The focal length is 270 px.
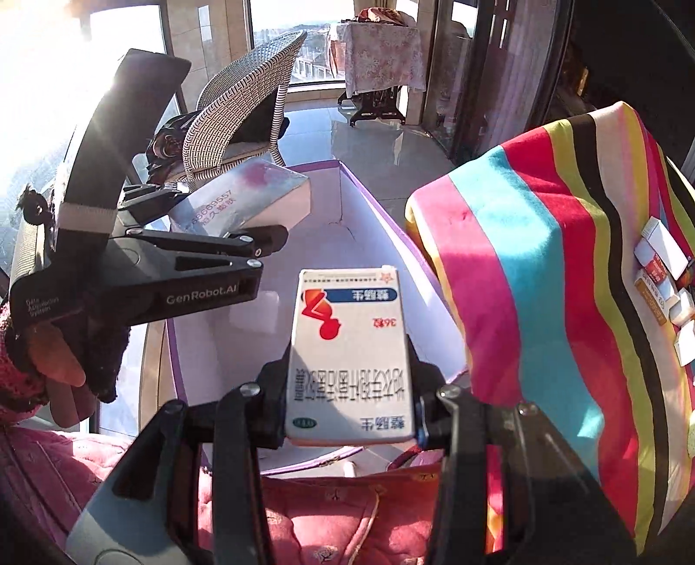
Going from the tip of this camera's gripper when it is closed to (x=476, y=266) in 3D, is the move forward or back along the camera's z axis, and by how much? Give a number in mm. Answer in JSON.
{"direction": "forward", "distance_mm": 48}

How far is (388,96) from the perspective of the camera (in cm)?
145.4

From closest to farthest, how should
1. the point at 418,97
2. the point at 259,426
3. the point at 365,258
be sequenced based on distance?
the point at 259,426
the point at 365,258
the point at 418,97

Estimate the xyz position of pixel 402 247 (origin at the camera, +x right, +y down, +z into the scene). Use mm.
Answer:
(52, -25, 268)

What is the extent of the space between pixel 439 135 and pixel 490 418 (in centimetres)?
175.2

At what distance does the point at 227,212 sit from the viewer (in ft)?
0.50

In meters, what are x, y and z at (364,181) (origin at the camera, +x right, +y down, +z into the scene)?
(0.062, -0.439, 1.239)

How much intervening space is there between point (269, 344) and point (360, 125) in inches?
68.10

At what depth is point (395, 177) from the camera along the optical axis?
1.26 m

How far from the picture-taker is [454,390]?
0.251 feet

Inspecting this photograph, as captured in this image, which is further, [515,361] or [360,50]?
[360,50]

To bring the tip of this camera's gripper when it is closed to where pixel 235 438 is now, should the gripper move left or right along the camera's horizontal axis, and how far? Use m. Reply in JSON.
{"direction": "left", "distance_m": 0.031}

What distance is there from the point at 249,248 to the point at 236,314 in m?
0.21

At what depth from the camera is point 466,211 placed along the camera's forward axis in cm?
20.4

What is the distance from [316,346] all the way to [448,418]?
0.165 feet

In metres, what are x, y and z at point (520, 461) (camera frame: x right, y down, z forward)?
(0.045, 0.051, 0.047)

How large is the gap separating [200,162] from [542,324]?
0.73 meters

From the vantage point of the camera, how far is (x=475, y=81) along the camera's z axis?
0.94 meters

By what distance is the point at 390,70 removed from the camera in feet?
4.06

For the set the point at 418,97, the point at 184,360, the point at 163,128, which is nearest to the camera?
the point at 184,360

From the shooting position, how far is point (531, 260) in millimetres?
153

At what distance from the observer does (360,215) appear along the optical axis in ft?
1.13

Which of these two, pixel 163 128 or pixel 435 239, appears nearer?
pixel 435 239

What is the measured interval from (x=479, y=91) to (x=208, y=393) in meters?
1.48

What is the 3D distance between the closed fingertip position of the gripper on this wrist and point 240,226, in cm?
9.4

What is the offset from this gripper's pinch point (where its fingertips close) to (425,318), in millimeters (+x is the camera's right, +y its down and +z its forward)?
(74, 11, 138)

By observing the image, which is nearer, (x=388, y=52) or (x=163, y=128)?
(x=163, y=128)
